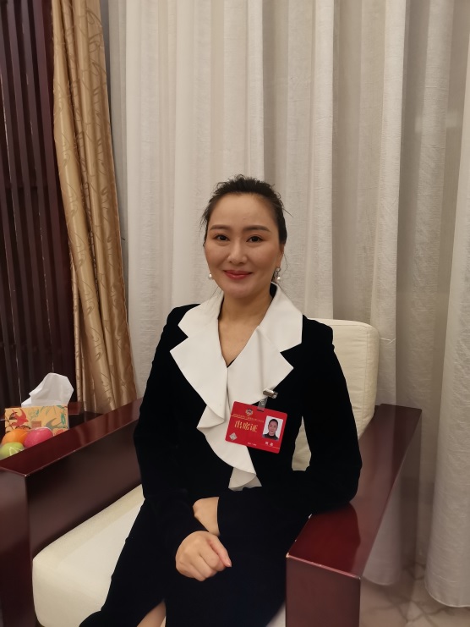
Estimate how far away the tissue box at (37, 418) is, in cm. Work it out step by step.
Endpoints: (5, 422), (68, 420)
Real size ~ 19.1 cm
Size in the image = sqrt((68 - 5)**2 + (422 - 420)**2) = 63 px
Focal length ~ 470 px
Depth = focal length * real size / size in the image = 470 * 19.1 / 63 = 142.5 cm
